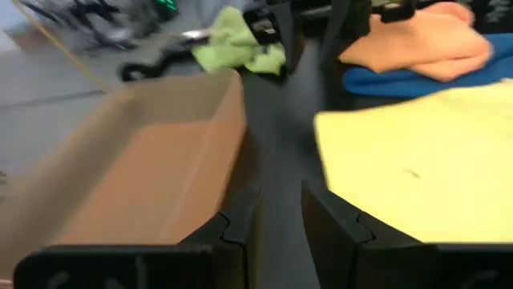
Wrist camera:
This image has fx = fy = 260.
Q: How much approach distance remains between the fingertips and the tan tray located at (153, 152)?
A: 22 centimeters
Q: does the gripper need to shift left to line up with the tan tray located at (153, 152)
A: yes
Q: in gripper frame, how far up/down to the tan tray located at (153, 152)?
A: down: 7 centimeters
